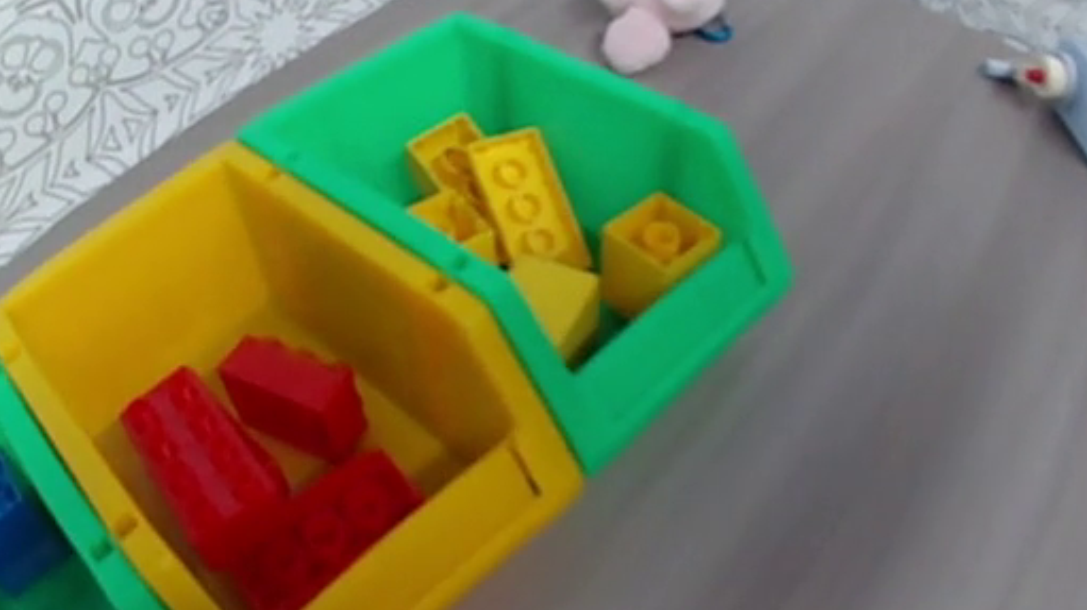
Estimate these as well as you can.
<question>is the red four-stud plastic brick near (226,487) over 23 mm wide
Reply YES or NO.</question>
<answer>YES</answer>
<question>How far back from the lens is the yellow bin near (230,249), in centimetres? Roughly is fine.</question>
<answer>roughly 34 cm</answer>
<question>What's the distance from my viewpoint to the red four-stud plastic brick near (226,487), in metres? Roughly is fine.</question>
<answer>roughly 0.26 m</answer>
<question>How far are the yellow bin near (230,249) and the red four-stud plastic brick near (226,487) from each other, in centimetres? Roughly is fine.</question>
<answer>roughly 12 cm</answer>
